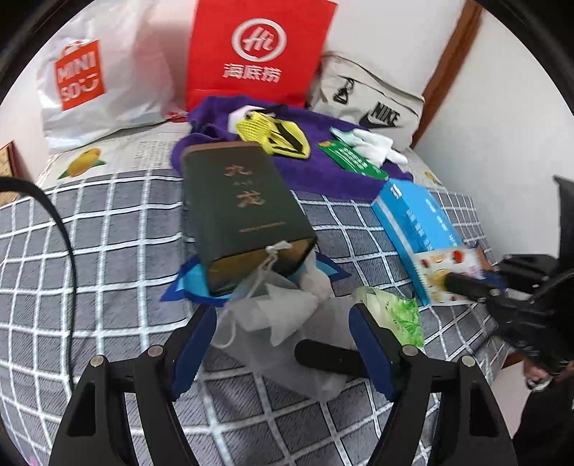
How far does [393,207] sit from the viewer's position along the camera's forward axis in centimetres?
24.7

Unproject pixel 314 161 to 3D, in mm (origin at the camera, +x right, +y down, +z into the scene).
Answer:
(47, -128, 304)

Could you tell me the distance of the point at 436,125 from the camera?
537 mm

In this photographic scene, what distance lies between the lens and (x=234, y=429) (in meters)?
0.106

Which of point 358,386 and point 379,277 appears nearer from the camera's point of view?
point 358,386

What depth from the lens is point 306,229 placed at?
0.149m

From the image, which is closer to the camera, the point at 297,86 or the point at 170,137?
the point at 170,137

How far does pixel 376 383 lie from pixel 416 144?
0.856 metres

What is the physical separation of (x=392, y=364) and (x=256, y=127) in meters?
0.238

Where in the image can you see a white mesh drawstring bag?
[276,312]

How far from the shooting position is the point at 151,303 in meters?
0.145

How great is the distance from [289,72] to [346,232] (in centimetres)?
30.2

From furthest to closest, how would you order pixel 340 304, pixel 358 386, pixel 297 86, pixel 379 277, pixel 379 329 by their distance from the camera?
1. pixel 297 86
2. pixel 379 277
3. pixel 340 304
4. pixel 358 386
5. pixel 379 329

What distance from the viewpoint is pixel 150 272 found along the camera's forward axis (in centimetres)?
15.8

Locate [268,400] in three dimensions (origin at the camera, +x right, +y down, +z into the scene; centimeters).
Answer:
(-1.0, 10.8, 12.9)

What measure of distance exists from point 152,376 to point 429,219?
0.921 feet

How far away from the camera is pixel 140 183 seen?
7.49 inches

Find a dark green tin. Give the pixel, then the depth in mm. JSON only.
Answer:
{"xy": [240, 208], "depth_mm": 142}

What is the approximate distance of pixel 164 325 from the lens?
13.9 cm
